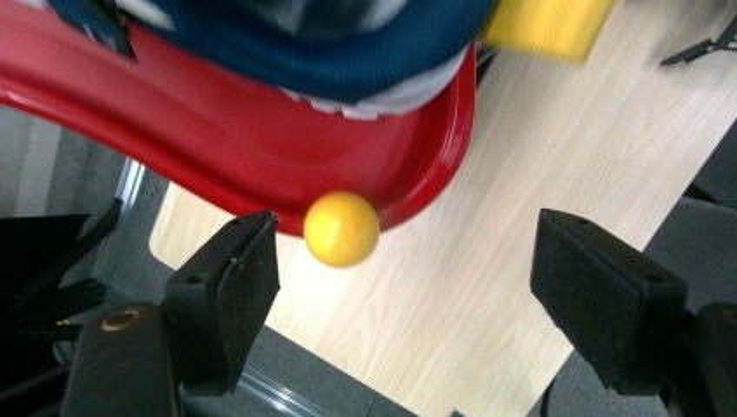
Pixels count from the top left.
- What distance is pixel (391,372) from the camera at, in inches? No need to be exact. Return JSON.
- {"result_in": 21}
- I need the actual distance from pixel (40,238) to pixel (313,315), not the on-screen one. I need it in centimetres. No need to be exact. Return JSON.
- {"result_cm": 111}
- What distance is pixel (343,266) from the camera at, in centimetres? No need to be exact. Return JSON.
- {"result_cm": 15}
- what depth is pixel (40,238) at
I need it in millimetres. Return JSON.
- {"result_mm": 1147}
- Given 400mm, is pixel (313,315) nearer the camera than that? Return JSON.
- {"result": false}
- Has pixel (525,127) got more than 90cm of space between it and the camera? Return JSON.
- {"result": false}
